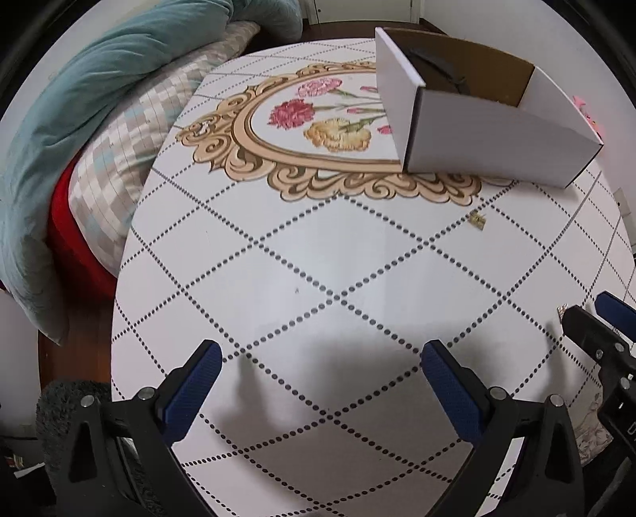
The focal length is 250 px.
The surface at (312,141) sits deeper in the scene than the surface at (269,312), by 3.6 cm.
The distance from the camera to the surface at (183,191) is 18.2 cm.
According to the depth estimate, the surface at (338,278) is 14.1 cm from the camera.
